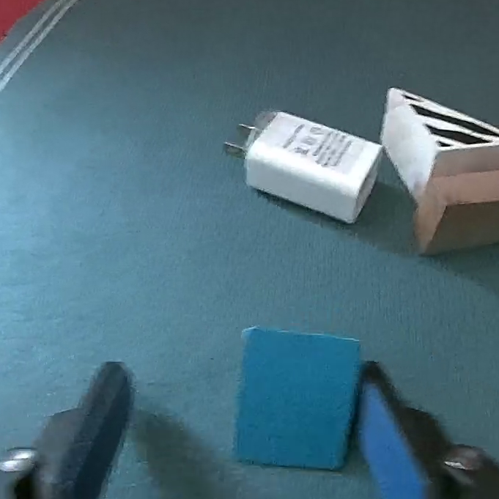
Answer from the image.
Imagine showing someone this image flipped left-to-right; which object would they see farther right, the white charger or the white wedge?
the white charger
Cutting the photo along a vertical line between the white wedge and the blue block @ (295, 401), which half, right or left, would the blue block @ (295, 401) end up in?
left
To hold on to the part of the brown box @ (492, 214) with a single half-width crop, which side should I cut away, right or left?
left
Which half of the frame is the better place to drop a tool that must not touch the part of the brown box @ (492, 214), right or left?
left
